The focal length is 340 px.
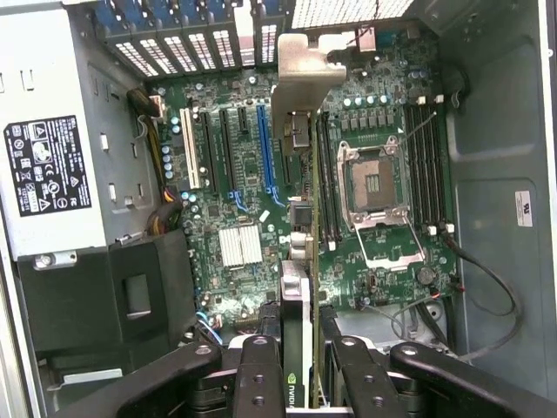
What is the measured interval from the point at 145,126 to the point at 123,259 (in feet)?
0.482

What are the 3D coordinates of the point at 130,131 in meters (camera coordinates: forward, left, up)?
(0.315, 0.136, 0.075)

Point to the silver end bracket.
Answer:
[308,74]

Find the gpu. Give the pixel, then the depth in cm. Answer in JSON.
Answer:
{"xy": [293, 305], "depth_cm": 13.3}

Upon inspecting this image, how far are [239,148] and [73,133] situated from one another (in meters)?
0.177

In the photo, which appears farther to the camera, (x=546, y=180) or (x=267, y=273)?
(x=267, y=273)

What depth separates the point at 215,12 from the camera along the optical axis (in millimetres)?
262

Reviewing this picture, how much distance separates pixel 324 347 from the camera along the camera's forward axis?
4.61 inches

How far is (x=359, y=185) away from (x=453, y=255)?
0.141m

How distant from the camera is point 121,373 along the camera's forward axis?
0.257 metres

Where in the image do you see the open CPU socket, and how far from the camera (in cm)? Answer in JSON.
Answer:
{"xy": [372, 187], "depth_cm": 38.8}

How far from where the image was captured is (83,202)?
9.34 inches

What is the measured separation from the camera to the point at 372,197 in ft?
1.272

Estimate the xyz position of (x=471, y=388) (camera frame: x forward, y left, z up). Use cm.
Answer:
(8.2, -4.7, -4.3)

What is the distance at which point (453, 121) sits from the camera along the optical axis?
379 mm

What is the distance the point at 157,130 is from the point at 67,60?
0.472 ft

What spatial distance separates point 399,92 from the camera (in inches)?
15.05

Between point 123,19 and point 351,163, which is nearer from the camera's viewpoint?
point 123,19

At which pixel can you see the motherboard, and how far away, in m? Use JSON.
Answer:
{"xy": [231, 210], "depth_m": 0.385}

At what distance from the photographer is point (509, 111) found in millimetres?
289

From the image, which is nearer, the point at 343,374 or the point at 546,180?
the point at 343,374
